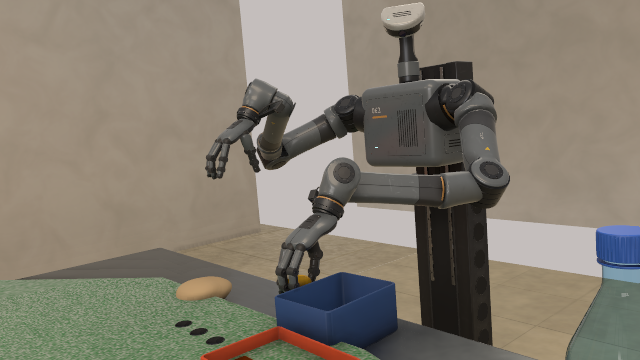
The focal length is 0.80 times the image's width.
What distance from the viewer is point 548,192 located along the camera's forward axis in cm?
510.6

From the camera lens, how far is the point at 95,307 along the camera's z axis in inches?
43.80

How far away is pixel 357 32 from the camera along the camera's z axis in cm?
677.1

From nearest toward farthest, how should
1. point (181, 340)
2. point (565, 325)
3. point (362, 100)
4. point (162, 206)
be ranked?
point (181, 340), point (362, 100), point (565, 325), point (162, 206)

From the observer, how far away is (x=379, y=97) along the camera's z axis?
5.044 ft

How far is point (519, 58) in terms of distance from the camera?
5155 millimetres

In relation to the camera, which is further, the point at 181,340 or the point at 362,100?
the point at 362,100

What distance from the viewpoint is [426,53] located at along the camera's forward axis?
19.656 ft

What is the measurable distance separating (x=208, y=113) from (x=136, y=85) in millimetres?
800

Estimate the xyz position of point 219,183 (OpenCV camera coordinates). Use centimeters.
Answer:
(-108.8, 3.8, 556.4)

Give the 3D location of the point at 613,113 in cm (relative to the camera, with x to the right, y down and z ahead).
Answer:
(260.8, -59.1, 456.9)

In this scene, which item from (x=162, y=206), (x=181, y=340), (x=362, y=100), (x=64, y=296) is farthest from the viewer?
(x=162, y=206)

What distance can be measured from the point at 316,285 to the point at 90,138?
14.076 feet

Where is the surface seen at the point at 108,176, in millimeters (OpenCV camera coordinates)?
(-1974, -33, 4798)

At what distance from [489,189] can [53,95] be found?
4.370 metres

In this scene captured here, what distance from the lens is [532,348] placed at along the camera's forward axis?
8.148 ft

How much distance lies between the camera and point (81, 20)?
4.611m

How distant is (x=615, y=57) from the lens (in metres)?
4.500

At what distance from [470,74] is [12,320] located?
4.505 ft

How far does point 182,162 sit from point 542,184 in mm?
3646

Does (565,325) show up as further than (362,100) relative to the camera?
Yes

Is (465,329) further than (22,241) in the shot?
No

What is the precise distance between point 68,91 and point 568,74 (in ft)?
14.987
